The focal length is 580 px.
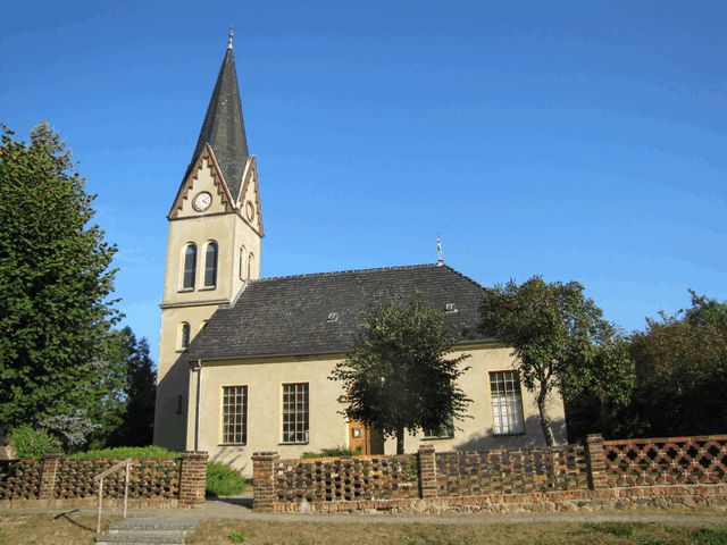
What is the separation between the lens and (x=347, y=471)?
1391 cm

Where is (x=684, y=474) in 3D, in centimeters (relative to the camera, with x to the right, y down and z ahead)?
(705, 443, 1274)

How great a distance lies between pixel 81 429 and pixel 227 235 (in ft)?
39.1

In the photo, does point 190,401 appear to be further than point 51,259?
Yes

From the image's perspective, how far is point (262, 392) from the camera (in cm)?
2447

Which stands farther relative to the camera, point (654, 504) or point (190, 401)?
point (190, 401)

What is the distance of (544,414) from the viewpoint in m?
18.2

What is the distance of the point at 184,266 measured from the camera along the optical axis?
31.6 m

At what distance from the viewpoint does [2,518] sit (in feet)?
44.5

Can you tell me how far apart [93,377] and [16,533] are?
5031 mm

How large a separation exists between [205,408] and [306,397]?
14.8 feet

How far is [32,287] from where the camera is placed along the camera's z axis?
15.4m

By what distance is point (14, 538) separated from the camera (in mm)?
11875

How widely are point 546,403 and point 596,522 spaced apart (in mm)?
10695

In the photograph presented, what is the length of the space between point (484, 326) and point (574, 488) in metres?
6.85

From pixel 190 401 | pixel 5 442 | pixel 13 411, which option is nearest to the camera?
pixel 13 411

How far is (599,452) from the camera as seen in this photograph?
13.2 m

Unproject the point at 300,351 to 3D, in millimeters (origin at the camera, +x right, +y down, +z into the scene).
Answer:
(-2666, 3338, 24516)

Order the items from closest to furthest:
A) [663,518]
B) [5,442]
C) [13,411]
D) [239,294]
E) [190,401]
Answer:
[663,518] → [13,411] → [5,442] → [190,401] → [239,294]

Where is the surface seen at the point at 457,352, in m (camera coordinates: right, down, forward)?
(3.76, 3.22, 23.28)

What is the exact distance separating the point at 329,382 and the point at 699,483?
14236 mm

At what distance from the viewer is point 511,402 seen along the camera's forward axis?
2238 cm
